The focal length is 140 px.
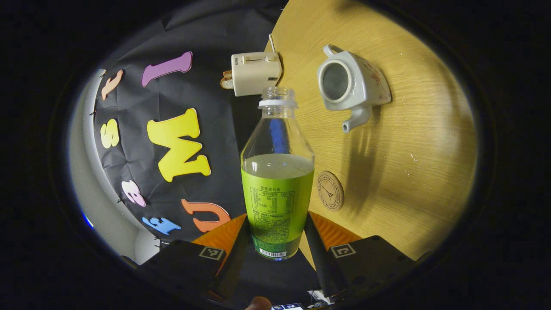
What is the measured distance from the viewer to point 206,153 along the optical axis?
0.531 meters

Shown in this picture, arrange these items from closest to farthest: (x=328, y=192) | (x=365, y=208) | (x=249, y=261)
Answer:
(x=365, y=208)
(x=328, y=192)
(x=249, y=261)

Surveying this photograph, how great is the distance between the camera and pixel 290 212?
0.097 metres

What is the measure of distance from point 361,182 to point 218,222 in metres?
0.729

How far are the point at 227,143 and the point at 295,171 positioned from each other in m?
0.501

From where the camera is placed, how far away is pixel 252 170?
9.3cm

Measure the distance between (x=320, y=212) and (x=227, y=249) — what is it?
0.973ft

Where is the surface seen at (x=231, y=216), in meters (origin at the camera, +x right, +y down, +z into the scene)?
(-0.228, 0.343, 0.631)

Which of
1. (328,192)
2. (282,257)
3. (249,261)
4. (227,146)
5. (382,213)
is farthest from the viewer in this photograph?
(249,261)

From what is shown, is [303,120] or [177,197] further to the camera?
[177,197]

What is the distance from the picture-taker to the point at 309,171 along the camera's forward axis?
0.097 meters

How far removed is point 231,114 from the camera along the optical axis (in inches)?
20.29

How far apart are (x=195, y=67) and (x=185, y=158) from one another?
491 millimetres

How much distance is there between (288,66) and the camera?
314mm

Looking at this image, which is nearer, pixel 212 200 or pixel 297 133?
pixel 297 133

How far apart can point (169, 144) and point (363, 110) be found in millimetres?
674

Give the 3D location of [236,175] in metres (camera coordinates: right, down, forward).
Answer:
(-0.173, 0.084, 0.579)

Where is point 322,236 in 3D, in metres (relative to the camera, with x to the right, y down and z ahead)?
(0.037, 0.070, 0.088)

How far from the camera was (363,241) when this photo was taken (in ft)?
0.205

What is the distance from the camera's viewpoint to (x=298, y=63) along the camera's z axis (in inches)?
10.28

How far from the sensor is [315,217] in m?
0.123

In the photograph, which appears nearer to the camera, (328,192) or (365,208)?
(365,208)

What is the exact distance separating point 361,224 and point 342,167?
0.122 m
